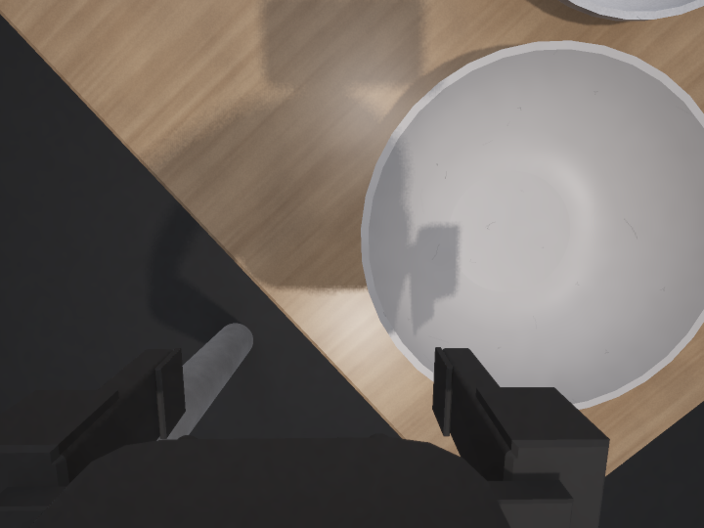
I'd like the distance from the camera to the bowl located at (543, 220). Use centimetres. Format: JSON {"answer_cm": 20.3}
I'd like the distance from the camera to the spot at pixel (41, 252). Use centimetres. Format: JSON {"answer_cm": 104.8}
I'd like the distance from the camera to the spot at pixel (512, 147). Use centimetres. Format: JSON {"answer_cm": 19.7}
